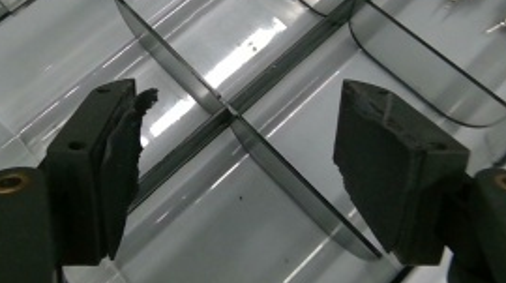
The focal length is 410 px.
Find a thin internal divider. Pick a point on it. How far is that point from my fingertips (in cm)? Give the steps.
Where the fingertips would meet: pixel (248, 114), depth ~ 11.2 cm
Thin internal divider: pixel (345, 233), depth ~ 11.5 cm
Ahead = object depth - fingertip depth = 11.5 - 11.2 = 0.3 cm
Right of the fingertips ~ 2.8 cm
Down from the fingertips ~ 3.4 cm
Total distance = sqrt(ahead**2 + right**2 + down**2) = sqrt(0.3**2 + 2.8**2 + 3.4**2) = 4.4 cm
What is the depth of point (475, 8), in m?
0.158
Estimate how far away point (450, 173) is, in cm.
6.8
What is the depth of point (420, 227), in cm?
7.2
